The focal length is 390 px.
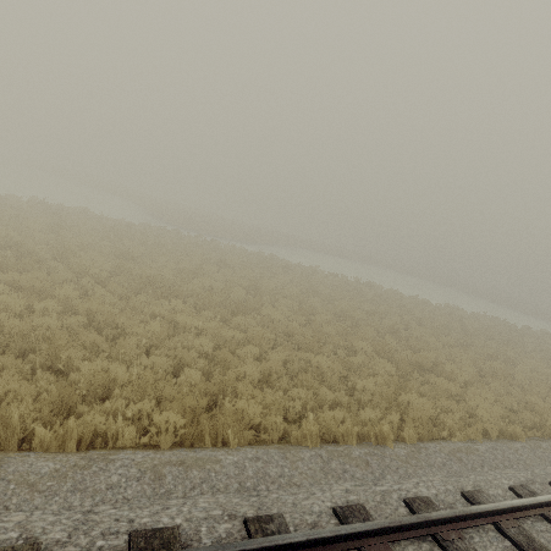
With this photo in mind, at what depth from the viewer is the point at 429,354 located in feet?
41.1

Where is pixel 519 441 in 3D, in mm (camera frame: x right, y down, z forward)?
(5344, 3639, 7996)

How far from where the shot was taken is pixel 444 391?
32.7 ft

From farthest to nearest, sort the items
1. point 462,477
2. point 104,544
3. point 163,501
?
1. point 462,477
2. point 163,501
3. point 104,544

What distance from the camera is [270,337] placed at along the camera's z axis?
11.0 metres

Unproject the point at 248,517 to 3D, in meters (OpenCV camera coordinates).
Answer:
(-0.26, 2.49, 4.01)

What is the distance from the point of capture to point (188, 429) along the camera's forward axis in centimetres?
585

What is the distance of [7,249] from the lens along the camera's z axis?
44.0 feet

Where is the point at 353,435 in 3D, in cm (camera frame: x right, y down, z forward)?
(135, 272, 648)

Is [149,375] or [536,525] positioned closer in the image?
[536,525]

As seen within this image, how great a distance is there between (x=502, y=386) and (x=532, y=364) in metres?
5.01

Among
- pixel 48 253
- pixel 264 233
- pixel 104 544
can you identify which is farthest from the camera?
pixel 264 233

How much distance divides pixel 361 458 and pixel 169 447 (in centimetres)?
284

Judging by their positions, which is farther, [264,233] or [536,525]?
[264,233]

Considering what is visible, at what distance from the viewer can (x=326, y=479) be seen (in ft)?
17.0

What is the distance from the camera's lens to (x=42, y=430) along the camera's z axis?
16.9 feet

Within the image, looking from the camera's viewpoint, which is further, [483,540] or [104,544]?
[483,540]

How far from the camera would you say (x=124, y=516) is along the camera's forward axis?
382 centimetres

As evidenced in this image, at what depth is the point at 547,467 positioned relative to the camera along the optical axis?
6857 mm
